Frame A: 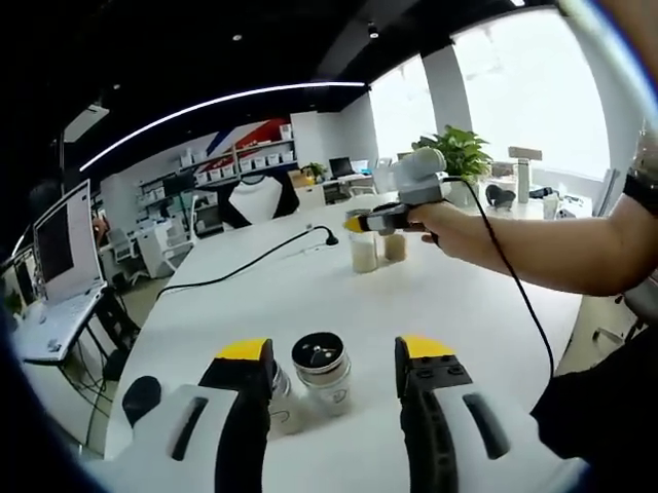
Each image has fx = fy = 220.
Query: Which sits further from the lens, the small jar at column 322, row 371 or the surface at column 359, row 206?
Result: the surface at column 359, row 206
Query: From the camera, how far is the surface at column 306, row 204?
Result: 2937 mm
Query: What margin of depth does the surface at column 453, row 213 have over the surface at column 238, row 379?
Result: 180 mm
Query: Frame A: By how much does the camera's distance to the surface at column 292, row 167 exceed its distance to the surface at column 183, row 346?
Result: 4580 mm
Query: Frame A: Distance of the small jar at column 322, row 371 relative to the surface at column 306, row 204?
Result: 2895 mm
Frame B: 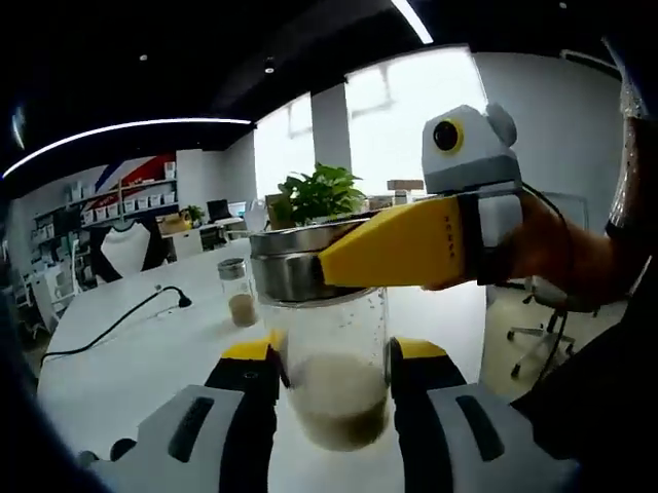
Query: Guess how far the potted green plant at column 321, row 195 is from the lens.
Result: 880 mm
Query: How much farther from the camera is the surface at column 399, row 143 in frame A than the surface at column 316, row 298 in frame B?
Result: 3408 mm
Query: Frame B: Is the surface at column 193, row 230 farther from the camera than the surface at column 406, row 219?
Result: yep
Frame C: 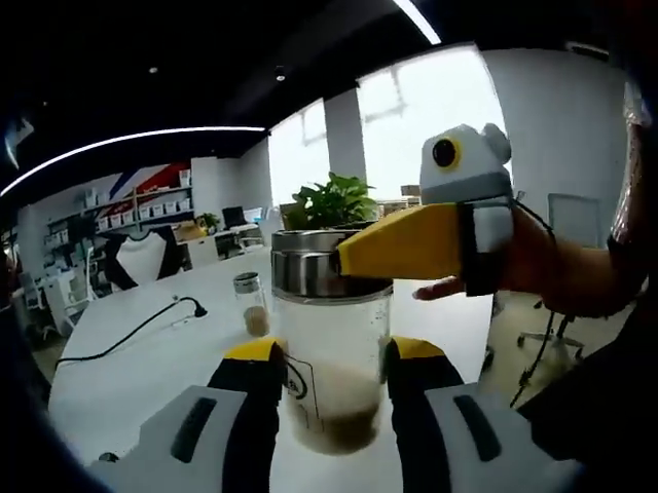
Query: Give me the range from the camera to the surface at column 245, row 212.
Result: 3435 mm
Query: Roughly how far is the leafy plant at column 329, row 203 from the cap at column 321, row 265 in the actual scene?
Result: 857 mm
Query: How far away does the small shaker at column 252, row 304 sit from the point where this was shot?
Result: 382 mm
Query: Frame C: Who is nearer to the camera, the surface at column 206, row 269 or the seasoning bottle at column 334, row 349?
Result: the seasoning bottle at column 334, row 349
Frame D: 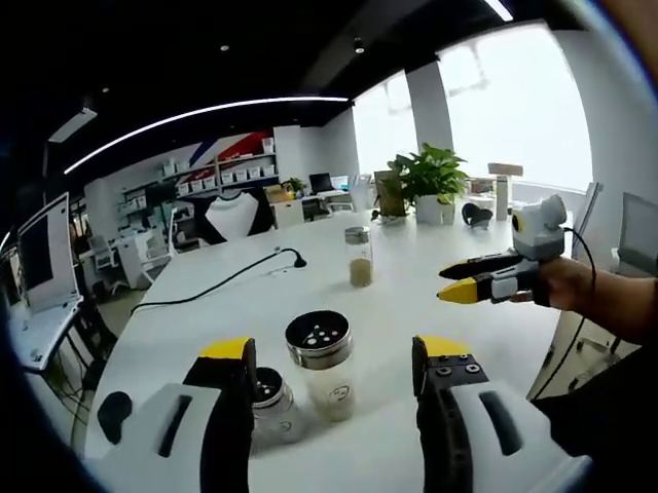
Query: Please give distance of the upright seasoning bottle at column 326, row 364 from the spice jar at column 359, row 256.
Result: 316 mm
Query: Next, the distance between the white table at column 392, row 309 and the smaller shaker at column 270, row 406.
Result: 288 mm
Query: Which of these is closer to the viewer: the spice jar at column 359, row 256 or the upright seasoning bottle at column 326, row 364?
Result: the upright seasoning bottle
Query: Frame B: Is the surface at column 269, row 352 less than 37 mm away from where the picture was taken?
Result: nope
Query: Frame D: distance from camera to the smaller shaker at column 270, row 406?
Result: 130 mm
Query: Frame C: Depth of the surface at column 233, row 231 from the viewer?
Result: 2880 mm
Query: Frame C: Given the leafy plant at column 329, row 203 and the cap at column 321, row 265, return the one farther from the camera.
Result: the leafy plant
